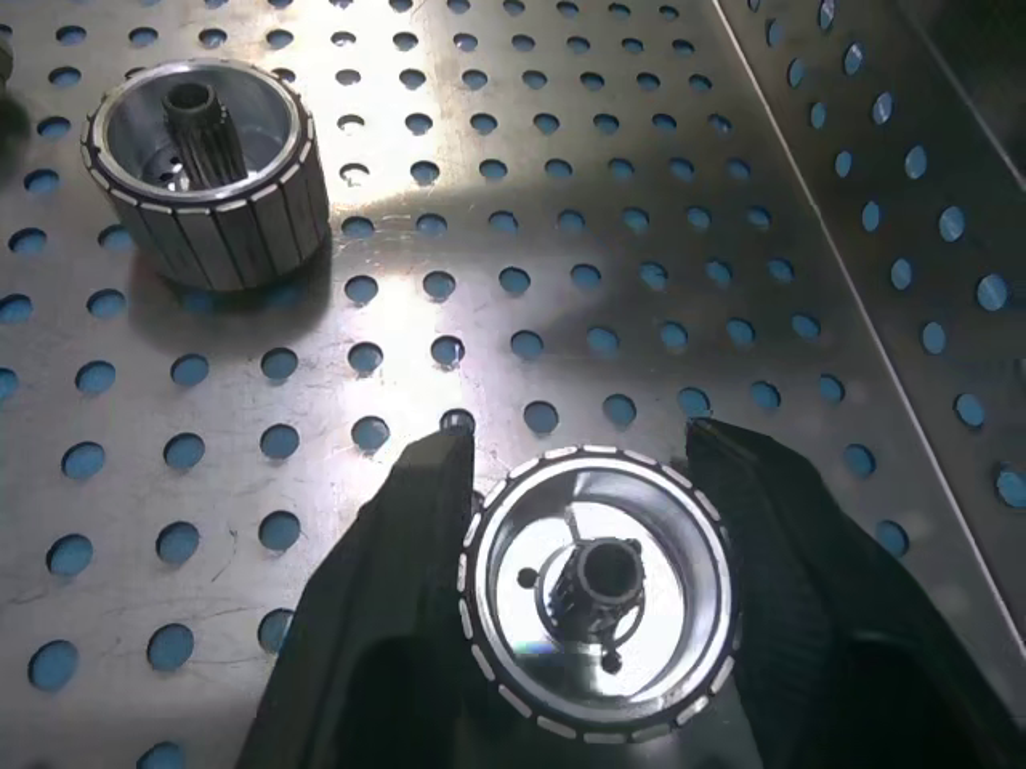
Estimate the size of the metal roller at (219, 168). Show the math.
Actual span ≈ 3.6 cm
Edge pixels: (128, 228), (308, 110)
Span in the image = √((308 - 128)² + (228 - 110)²) = 215 px
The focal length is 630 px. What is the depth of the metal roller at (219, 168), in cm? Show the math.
Distance from the camera = focal length × actual span / span in the image = 630 × 3.6 / 215 = 10.5 cm
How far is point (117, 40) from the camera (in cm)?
14.6
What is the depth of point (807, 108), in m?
0.15
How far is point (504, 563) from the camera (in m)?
0.09
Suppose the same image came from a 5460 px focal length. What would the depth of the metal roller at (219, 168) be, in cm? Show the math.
Distance from the camera = focal length × actual span / span in the image = 5460 × 3.6 / 215 = 91.4 cm
